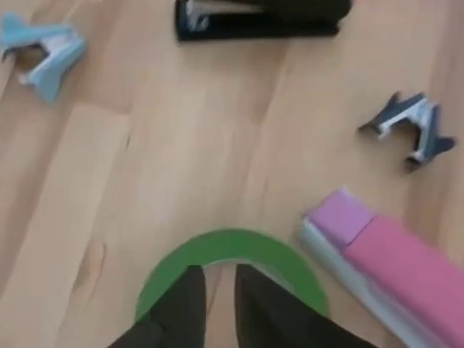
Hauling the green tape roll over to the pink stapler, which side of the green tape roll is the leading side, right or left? right
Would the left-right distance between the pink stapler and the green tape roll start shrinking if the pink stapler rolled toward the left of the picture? yes
